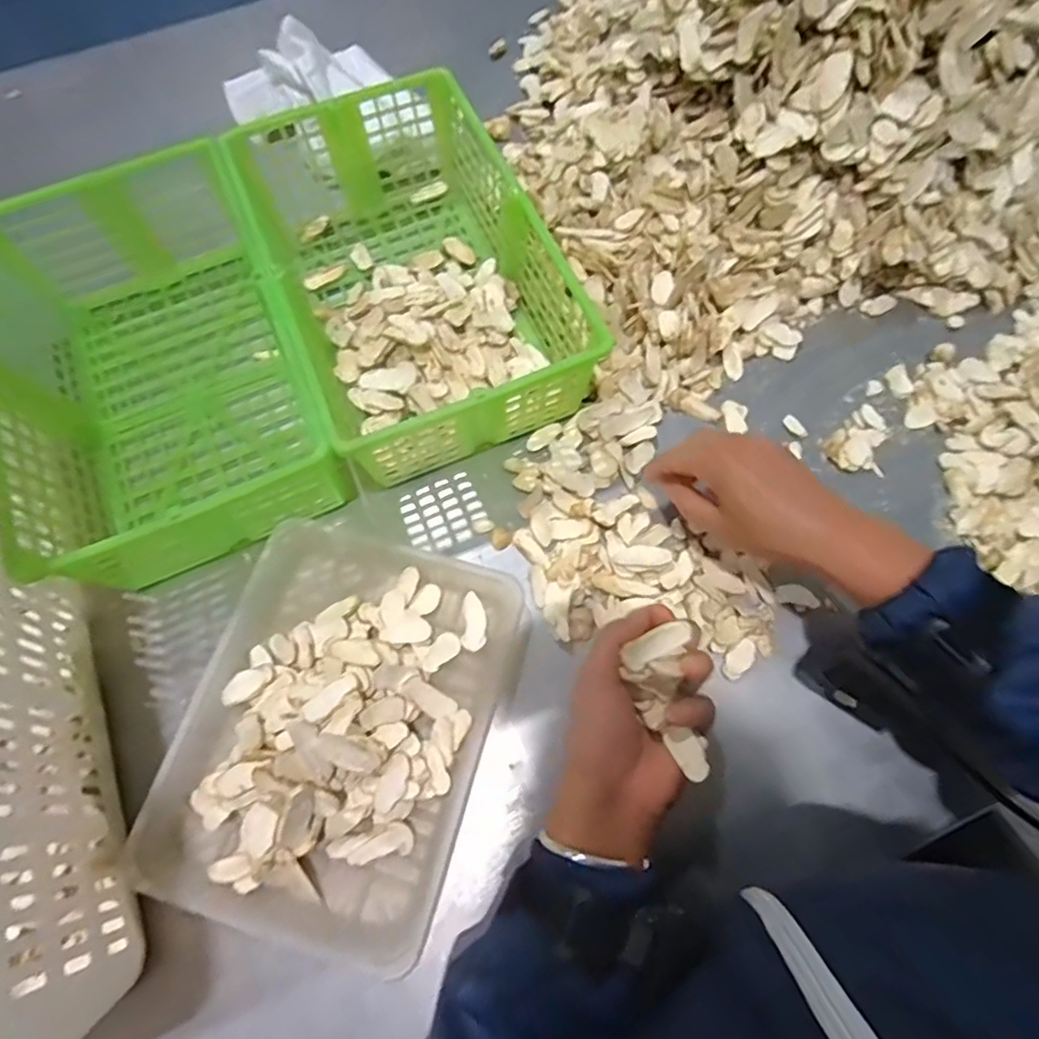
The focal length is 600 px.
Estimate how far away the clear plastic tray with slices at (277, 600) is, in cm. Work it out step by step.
Opposite edges: (395, 544), (259, 938)
Physical span ≈ 28.4 cm
Span in the image = √((395 - 259)² + (938 - 544)²) = 417 px
Distance = focal length × physical span / span in the image = 600 × 28.4 / 417 = 40.9 cm
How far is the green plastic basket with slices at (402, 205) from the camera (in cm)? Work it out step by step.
Opposite edges: (360, 89), (494, 445)
Physical span ≈ 32.9 cm
Span in the image = √((494 - 360)² + (445 - 89)²) = 380 px
Distance = focal length × physical span / span in the image = 600 × 32.9 / 380 = 51.9 cm
